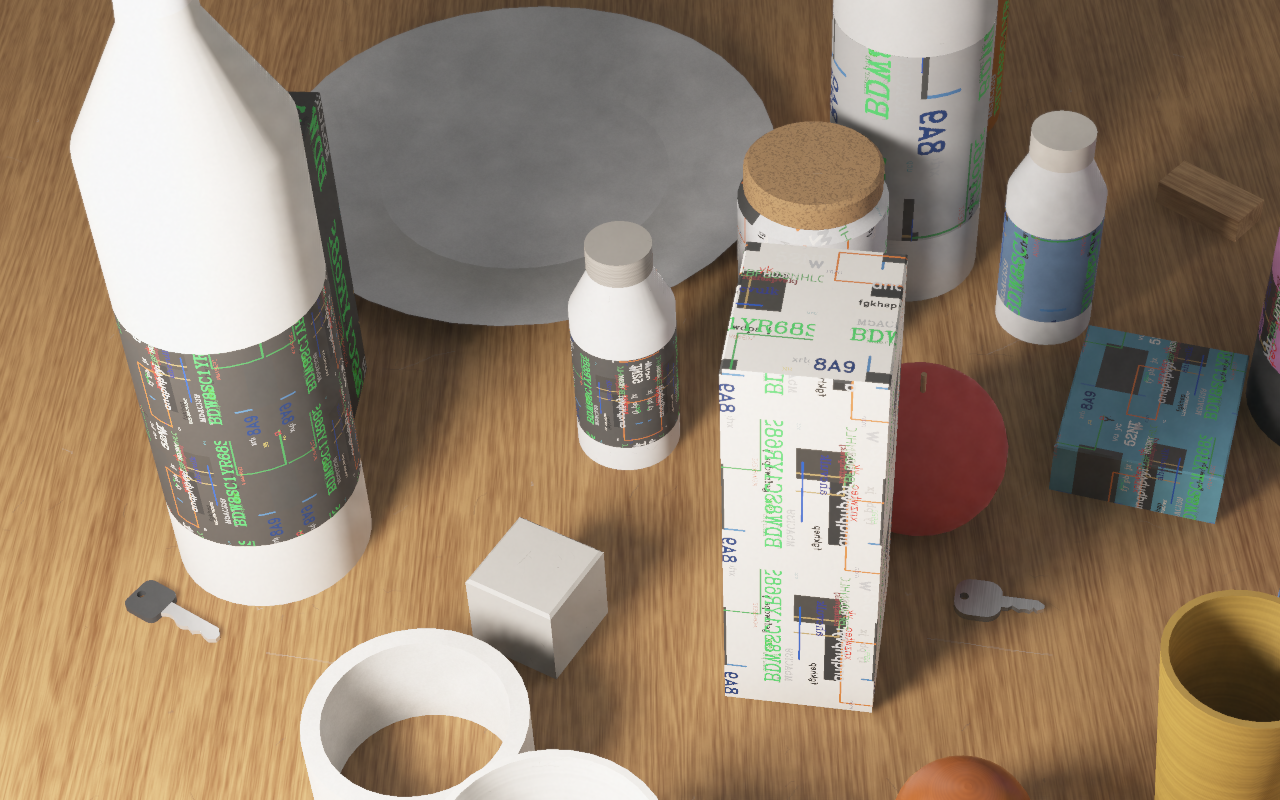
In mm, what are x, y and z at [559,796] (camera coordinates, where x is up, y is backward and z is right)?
(-150, -855, -31)

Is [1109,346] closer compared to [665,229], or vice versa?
[1109,346]

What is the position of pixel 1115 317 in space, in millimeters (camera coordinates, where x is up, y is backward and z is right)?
(41, -1115, 235)

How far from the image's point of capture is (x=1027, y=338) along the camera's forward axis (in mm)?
1103

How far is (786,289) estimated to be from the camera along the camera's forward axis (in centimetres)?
85.1

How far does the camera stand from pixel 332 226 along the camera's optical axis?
102.3cm

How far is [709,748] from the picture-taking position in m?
0.939

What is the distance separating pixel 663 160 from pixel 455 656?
14.91 inches

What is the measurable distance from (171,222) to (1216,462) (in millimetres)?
470

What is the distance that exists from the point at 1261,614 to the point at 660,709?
0.827ft

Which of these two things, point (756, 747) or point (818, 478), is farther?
point (756, 747)

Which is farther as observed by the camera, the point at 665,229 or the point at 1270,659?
the point at 665,229

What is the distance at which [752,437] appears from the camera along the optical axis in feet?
2.766

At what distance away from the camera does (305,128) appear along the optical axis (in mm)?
971

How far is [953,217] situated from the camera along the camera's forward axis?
1.098m

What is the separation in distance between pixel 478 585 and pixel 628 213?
0.966ft

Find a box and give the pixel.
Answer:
(1149, 424)

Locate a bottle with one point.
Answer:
(1052,233)

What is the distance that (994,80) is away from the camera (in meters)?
1.191
